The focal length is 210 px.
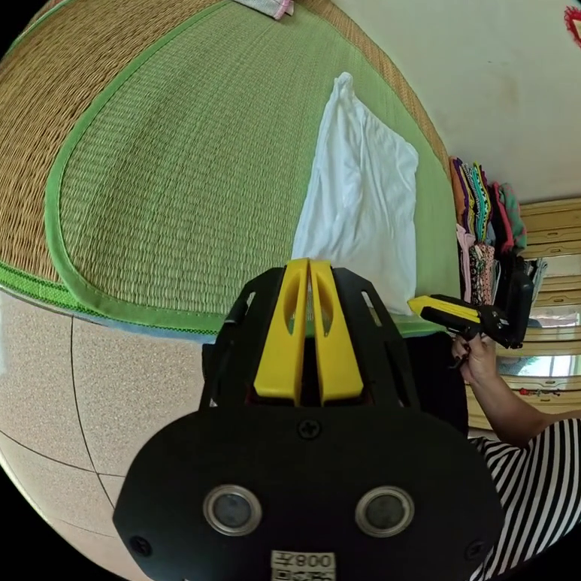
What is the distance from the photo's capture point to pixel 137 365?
619mm

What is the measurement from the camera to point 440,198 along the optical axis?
64.3cm

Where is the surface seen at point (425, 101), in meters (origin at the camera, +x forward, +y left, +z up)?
(0.623, -0.651, 0.921)

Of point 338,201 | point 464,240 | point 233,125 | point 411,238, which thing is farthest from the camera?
point 464,240

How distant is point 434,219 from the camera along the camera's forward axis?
56.3 centimetres

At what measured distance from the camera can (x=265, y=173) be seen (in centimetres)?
21.8

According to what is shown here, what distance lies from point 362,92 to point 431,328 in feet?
2.070

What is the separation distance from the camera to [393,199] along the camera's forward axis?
1.281ft

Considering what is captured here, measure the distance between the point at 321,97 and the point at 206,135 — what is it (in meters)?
0.253

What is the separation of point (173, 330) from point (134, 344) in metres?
0.650

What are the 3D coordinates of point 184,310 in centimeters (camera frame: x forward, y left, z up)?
(17.0, 9.1, -1.8)

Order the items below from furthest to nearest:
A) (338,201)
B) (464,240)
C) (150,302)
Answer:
(464,240) > (338,201) > (150,302)

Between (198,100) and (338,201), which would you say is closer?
(198,100)

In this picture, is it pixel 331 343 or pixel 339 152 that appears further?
pixel 339 152

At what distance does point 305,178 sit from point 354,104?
0.249m

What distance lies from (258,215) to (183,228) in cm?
7.9

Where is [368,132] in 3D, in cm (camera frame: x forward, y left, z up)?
(32.8, -15.2, 31.4)

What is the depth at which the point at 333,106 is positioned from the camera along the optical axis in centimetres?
27.4

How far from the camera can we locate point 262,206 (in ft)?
0.708

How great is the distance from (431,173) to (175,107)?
0.832m

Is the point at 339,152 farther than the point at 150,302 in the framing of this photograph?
Yes

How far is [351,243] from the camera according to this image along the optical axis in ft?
0.956

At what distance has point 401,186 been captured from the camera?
41.8cm
